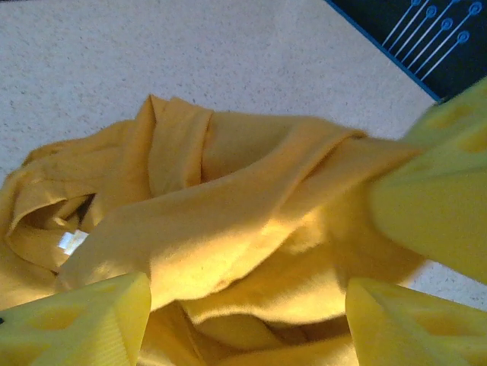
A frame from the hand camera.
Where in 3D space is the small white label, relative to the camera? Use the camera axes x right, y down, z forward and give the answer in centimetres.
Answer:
[-12.0, 4.1, 20.3]
